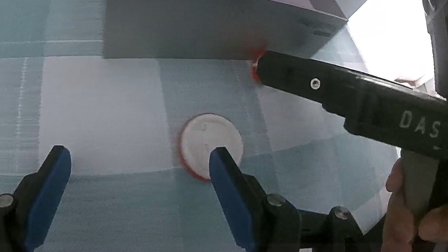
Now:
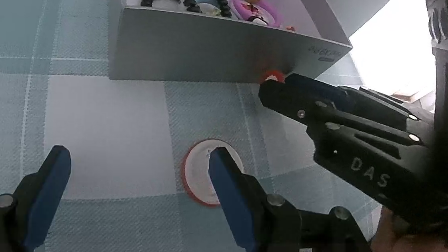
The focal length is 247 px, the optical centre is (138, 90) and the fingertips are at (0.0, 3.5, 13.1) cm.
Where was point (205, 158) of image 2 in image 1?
[201, 132]
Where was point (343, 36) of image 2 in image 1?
[337, 9]
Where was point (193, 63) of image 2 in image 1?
[186, 39]
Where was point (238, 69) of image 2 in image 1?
[232, 45]
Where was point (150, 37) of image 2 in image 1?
[139, 12]
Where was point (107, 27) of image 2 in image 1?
[100, 9]
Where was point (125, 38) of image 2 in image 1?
[115, 15]
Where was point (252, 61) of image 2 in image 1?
[245, 37]
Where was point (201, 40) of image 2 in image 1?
[191, 14]
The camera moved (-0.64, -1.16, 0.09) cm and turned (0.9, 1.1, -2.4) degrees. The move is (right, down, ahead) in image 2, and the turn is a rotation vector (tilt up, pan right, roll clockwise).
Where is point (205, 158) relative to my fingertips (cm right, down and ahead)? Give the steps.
Match in image 1: (201, 132)
Lens distortion: too large to triangulate
Depth by eye ≈ 14.0 cm
Right of the camera ≈ 4.0 cm
Down from the camera ≈ 4.0 cm
Offset = (right, down, depth) − fingertips = (4.0, 4.0, 14.0) − (0.0, 3.5, 13.1) = (4.0, 0.5, 0.9) cm
Between the fingers? maybe
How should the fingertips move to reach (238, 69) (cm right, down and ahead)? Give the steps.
Match in image 1: (232, 45)
Lens distortion: too large to triangulate
Depth by eye ≈ 15.4 cm
Right of the camera ≈ 6.6 cm
Down from the camera ≈ -1.4 cm
Offset = (right, down, depth) − fingertips = (6.6, -1.4, 15.4) − (0.0, 3.5, 13.1) = (6.6, -4.9, 2.3) cm
Between the fingers? no
